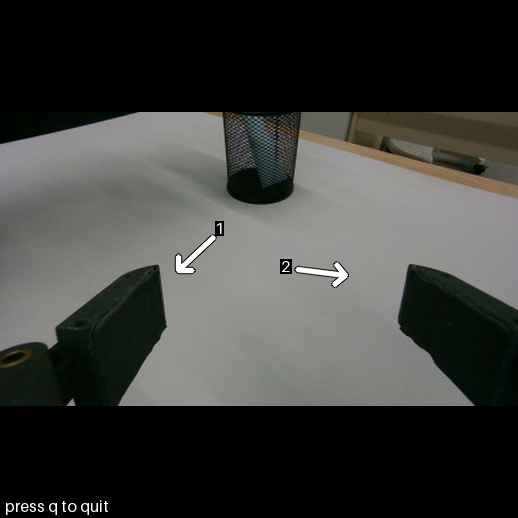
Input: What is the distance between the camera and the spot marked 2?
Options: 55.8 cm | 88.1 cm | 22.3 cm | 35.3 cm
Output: 22.3 cm
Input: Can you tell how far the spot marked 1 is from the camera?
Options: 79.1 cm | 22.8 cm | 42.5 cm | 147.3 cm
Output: 22.8 cm
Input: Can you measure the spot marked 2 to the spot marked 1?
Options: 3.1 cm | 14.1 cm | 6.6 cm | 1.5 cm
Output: 14.1 cm
